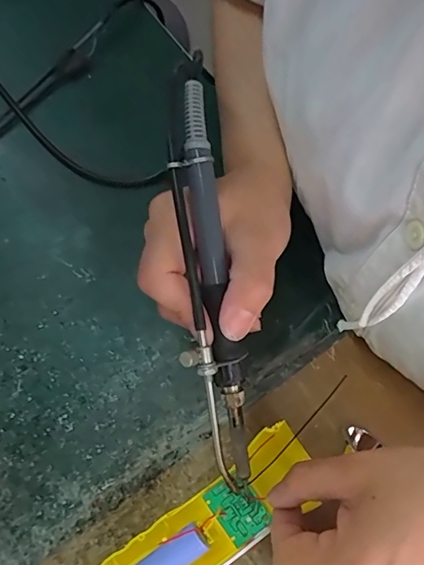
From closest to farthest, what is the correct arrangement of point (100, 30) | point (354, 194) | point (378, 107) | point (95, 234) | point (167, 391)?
1. point (378, 107)
2. point (354, 194)
3. point (167, 391)
4. point (95, 234)
5. point (100, 30)

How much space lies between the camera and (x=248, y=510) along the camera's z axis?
245 millimetres

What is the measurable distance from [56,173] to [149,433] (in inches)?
7.82

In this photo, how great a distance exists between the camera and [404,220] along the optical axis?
0.705 ft

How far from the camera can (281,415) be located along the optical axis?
290 millimetres

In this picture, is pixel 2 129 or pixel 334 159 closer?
pixel 334 159

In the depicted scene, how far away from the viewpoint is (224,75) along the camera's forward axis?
322 mm

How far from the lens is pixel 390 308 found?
230 millimetres

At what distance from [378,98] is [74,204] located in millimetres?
228

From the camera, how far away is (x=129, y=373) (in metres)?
0.313

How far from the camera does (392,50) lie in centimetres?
19.8

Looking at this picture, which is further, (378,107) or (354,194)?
(354,194)

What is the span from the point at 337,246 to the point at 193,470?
0.536 ft

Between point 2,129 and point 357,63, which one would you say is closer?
point 357,63

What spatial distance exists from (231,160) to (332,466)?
0.606 feet

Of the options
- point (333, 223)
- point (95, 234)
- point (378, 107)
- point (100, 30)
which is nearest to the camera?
point (378, 107)

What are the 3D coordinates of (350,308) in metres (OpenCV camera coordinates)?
(0.080, 0.016, 0.265)

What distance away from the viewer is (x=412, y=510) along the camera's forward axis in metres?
0.182

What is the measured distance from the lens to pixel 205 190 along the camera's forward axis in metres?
0.241

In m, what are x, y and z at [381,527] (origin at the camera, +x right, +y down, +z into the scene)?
(0.072, 0.104, 0.180)

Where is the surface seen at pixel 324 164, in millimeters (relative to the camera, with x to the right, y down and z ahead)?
(58, -57, 243)

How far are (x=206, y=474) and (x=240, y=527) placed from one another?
0.145 feet

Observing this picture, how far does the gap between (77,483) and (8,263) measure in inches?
6.12
